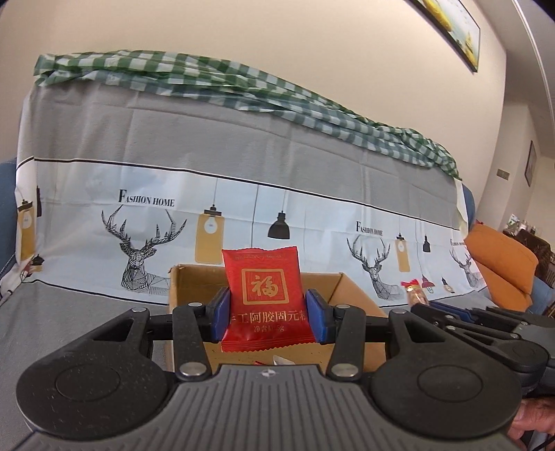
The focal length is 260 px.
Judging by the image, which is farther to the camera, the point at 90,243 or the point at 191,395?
the point at 90,243

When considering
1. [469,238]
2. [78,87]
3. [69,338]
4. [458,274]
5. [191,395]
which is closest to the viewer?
[191,395]

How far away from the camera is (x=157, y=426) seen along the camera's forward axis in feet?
0.122

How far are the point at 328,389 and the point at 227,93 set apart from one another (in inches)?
23.70

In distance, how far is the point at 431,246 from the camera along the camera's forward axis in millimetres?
876

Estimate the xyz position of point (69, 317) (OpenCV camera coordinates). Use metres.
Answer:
(-0.312, 0.132, 0.294)

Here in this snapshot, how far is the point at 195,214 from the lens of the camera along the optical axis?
1.801 ft

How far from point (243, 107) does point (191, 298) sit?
0.439 metres

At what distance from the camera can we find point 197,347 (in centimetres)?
7.1

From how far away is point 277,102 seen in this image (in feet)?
1.905

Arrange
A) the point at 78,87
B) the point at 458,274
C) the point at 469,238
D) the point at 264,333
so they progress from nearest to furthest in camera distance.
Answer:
the point at 264,333
the point at 78,87
the point at 458,274
the point at 469,238

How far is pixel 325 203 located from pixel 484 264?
3.146 feet

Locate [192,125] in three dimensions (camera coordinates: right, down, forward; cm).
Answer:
(-17.3, -23.7, 52.1)

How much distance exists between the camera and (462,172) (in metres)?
1.263

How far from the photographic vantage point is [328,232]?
0.680m

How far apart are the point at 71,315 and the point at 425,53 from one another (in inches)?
60.81

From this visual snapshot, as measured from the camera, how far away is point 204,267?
331mm

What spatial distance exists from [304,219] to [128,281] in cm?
44.0

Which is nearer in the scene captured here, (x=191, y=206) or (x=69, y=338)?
(x=69, y=338)

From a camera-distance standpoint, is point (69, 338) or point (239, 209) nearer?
point (69, 338)

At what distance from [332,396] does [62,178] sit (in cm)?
60.2

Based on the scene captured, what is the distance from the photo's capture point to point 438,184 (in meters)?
0.949

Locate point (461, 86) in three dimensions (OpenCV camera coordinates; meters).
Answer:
(1.107, -0.843, 1.002)
